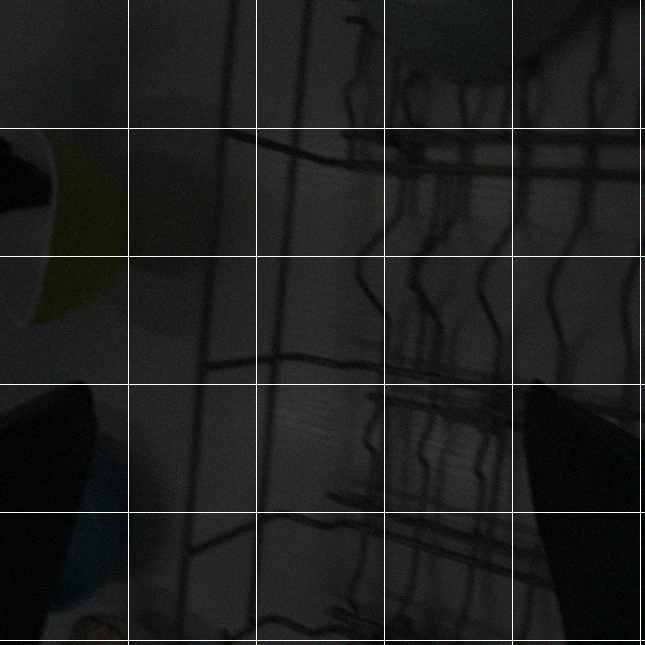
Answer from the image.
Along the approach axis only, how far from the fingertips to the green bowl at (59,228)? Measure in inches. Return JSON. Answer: {"result_in": 7.4}
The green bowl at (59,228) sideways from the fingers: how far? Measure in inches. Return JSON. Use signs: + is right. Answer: {"right_in": -5.2}
